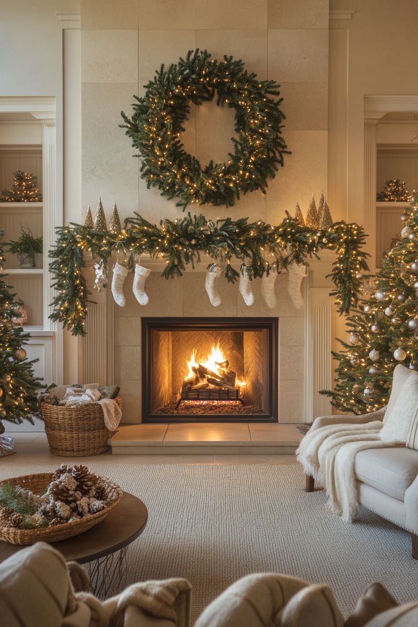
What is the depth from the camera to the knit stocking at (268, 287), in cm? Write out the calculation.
Edge pixels: (272, 266), (271, 309)
Real size across the view ≈ 35.6 cm
Size in the image = sqrt((272 - 271)^2 + (309 - 266)^2) = 43 px
Focal length ≈ 590 px
Distance from the camera = focal length * real size / size in the image = 590 * 35.6 / 43 = 488.5 cm
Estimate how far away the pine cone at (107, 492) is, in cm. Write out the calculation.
Edge pixels: (97, 485), (117, 499)
Real size across the view ≈ 10.3 cm
Size in the image = sqrt((117 - 97)^2 + (499 - 485)^2) = 24 px
Distance from the camera = focal length * real size / size in the image = 590 * 10.3 / 24 = 253.2 cm
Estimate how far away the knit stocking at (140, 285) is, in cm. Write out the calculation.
Edge pixels: (141, 266), (140, 304)
Real size across the view ≈ 31.7 cm
Size in the image = sqrt((141 - 140)^2 + (304 - 266)^2) = 38 px
Distance from the camera = focal length * real size / size in the image = 590 * 31.7 / 38 = 492.2 cm
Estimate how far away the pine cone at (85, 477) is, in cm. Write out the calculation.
Edge pixels: (73, 466), (95, 488)
Real size across the view ≈ 12.9 cm
Size in the image = sqrt((95 - 73)^2 + (488 - 466)^2) = 31 px
Distance from the camera = focal length * real size / size in the image = 590 * 12.9 / 31 = 245.5 cm
